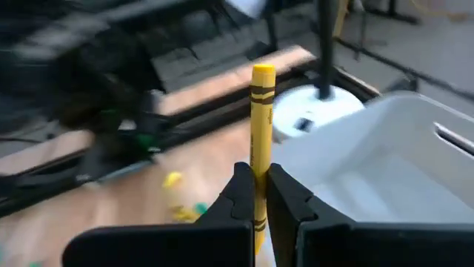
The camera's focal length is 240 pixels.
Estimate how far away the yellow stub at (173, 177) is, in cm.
30.3
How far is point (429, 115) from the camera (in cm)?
22.2
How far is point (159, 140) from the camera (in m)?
0.375
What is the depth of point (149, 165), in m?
0.368
